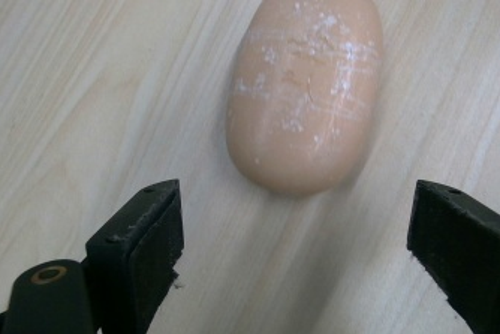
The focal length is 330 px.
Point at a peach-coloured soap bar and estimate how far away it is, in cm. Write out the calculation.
Pixel: (304, 86)
Edge pixels: (233, 82), (374, 103)
Size in the image = sqrt((374 - 233)^2 + (103 - 82)^2) = 143 px
Actual size: about 5.8 cm
Depth = focal length * actual size / size in the image = 330 * 5.8 / 143 = 13.4 cm
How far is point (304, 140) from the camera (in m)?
0.124
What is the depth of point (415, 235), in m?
0.094
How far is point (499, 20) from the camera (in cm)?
14.7
